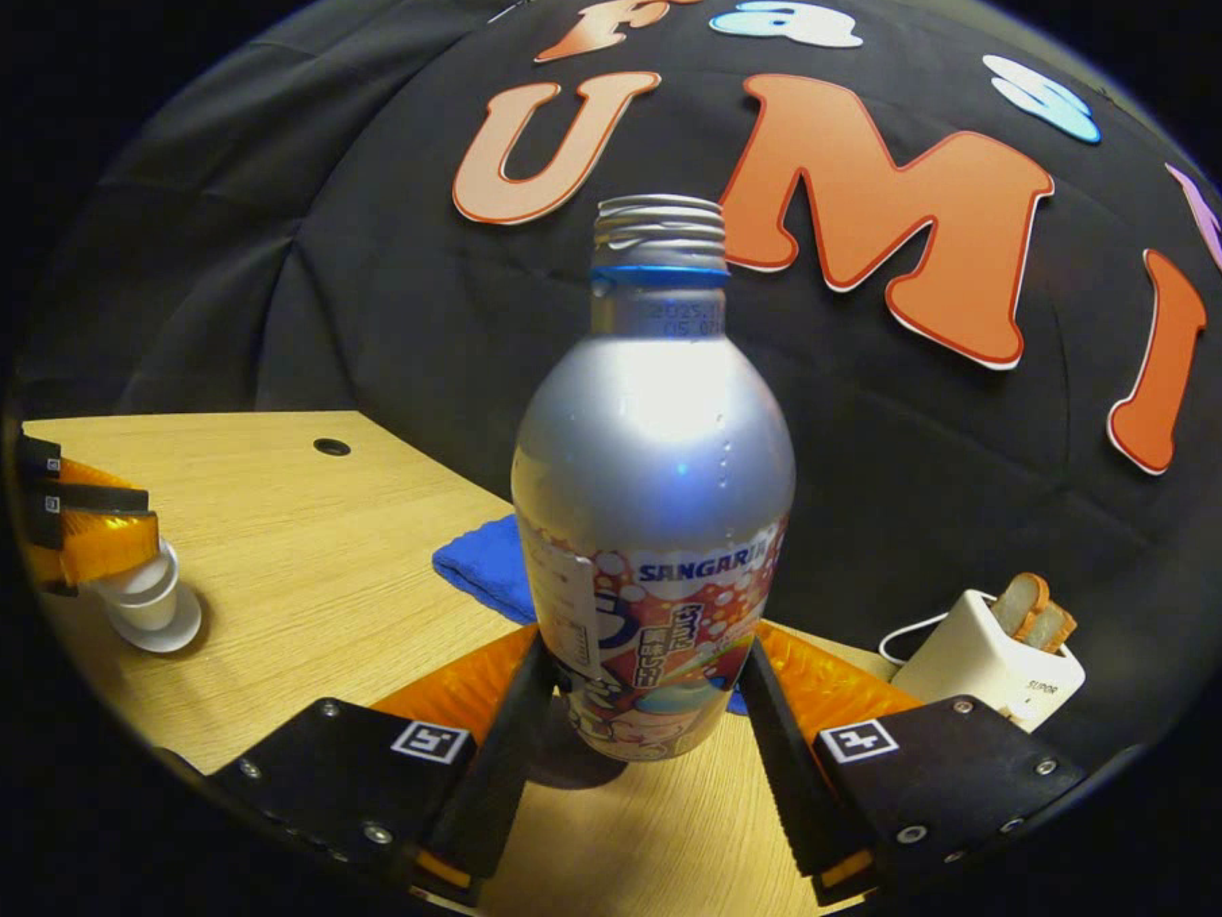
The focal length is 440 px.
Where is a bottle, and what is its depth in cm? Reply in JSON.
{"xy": [654, 455], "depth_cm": 7.4}
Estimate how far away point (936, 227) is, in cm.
29.4
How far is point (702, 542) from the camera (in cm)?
7.6
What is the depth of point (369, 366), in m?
0.581
